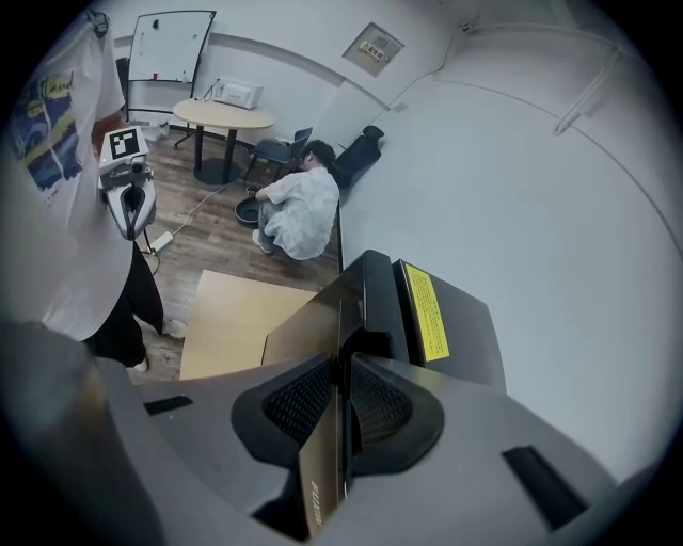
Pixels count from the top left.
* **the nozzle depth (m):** no nozzle in view
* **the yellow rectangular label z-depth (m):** 0.120
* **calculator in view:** NO
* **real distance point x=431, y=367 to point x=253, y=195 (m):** 1.897
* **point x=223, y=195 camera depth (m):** 1.354
